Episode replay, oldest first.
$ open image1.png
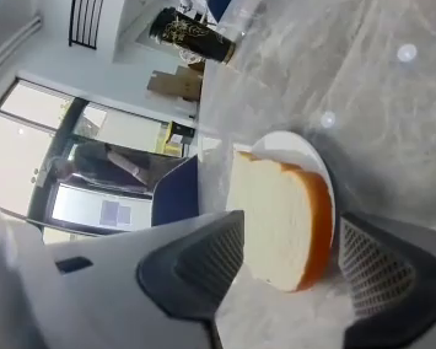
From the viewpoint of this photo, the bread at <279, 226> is 14.2cm away.
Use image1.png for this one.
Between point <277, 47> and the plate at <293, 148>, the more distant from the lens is point <277, 47>.
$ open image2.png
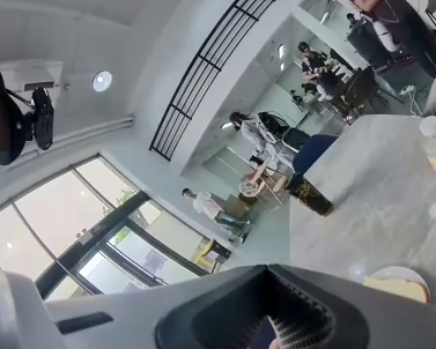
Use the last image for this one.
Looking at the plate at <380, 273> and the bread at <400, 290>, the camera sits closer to the bread.
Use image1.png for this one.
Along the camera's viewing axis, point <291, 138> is 15.7cm out.
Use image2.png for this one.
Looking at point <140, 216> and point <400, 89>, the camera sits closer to point <400, 89>.
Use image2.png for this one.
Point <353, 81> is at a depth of 150.1cm.
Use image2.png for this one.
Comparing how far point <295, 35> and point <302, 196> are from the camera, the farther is point <295, 35>.
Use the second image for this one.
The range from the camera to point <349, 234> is 36.9cm.
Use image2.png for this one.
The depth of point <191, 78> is 429.7cm.
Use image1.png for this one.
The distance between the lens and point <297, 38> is 17.2cm.
